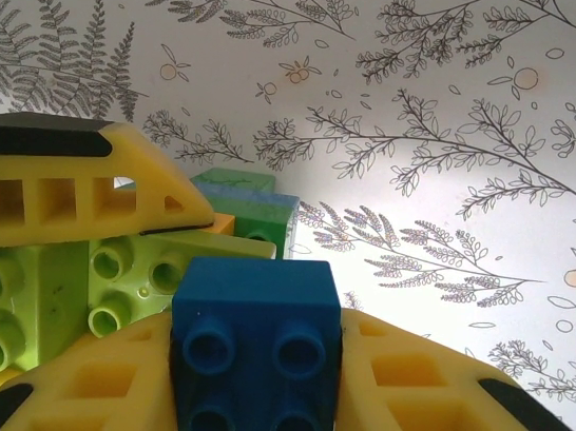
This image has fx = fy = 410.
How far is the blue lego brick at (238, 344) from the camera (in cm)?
7.7
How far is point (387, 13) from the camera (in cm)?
17.9
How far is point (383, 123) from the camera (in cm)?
18.6
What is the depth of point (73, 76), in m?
0.22
